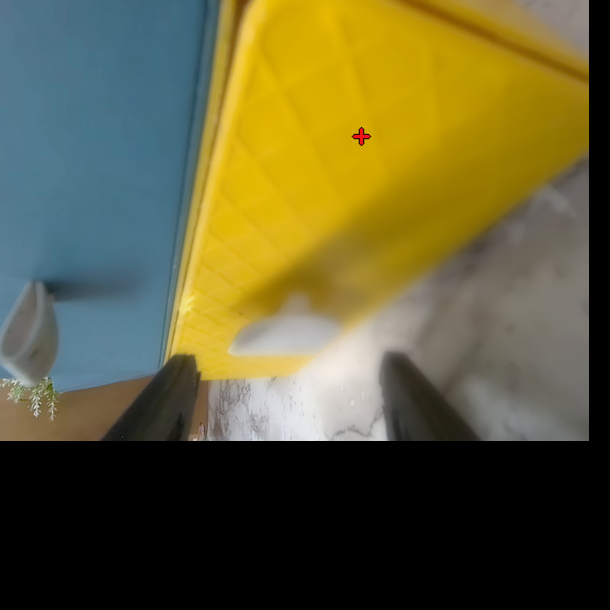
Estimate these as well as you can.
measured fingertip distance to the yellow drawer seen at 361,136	0.07m
